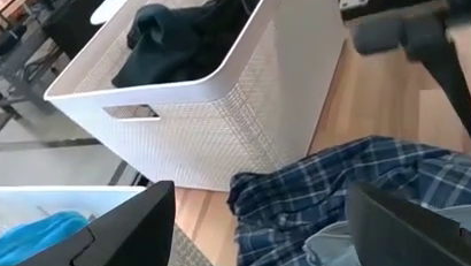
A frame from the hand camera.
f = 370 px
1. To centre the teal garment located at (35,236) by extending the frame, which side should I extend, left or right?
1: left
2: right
1
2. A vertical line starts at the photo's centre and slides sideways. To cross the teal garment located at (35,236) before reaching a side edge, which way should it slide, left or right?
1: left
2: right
1
